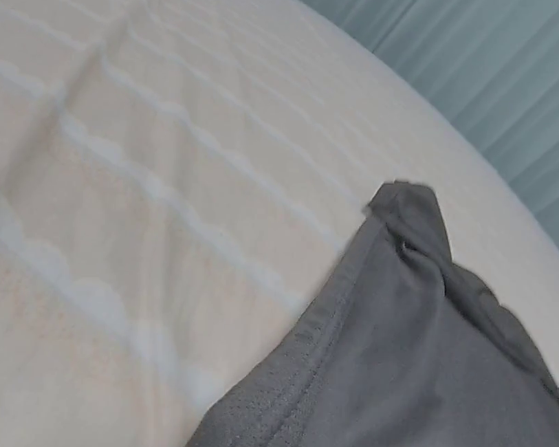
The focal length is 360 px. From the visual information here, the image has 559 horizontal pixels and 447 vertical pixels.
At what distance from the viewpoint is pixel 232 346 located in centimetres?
14.4

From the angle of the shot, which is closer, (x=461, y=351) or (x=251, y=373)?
(x=251, y=373)

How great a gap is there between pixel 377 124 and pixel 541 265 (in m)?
0.53

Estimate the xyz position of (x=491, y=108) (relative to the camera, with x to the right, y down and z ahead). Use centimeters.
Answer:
(85.2, -50.5, 140.0)

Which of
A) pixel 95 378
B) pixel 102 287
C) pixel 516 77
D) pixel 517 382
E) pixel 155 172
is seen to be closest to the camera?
pixel 95 378

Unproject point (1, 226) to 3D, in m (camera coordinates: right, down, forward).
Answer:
(-0.112, -0.006, 0.123)

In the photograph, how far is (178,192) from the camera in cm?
19.2

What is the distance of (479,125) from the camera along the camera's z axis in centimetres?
144.4

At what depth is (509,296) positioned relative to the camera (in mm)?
419

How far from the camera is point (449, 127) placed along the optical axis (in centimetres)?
112.0

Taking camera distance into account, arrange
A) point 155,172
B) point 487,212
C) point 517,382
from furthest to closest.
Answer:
point 487,212 → point 517,382 → point 155,172

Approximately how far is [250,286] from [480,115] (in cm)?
159.0

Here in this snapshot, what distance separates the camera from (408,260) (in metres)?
0.27

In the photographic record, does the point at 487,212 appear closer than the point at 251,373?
No

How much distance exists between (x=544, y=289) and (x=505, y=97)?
3.503 feet

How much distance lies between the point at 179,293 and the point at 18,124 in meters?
0.13

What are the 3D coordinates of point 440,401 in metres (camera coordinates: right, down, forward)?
(0.100, 0.099, 0.186)

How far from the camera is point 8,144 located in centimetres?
15.1

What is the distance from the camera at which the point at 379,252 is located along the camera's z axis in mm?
255

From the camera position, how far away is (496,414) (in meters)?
0.22

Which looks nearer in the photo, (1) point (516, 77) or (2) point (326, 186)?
(2) point (326, 186)

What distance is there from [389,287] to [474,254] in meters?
0.25

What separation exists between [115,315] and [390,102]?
0.73m
